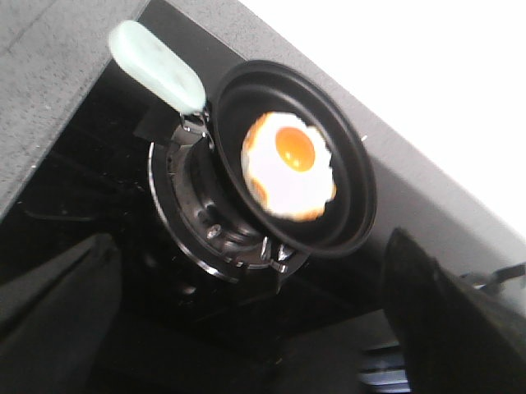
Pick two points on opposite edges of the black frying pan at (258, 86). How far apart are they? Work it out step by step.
Physical span ~ 16.5 cm
Opposite edges: (221, 84), (366, 235)
Span in the image = sqrt((366 - 221)**2 + (235 - 84)**2) = 209 px
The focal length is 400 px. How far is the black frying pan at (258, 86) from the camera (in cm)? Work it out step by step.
Distance = focal length * physical span / span in the image = 400 * 16.5 / 209 = 31.6 cm
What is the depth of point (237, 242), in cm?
32.5
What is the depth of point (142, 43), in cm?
20.7
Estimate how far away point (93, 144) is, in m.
0.299
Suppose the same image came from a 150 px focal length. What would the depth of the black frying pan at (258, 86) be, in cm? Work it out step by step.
Distance = focal length * physical span / span in the image = 150 * 16.5 / 209 = 11.8 cm
